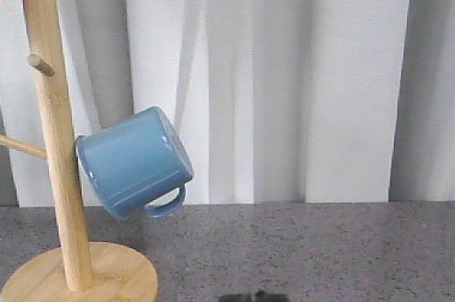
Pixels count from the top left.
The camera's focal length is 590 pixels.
From this view, does the cup appear narrower than 2 in? Yes or no?
=> no
Tell me: right or left, which way does the cup have to move to be centred across the width of the photo?
=> right
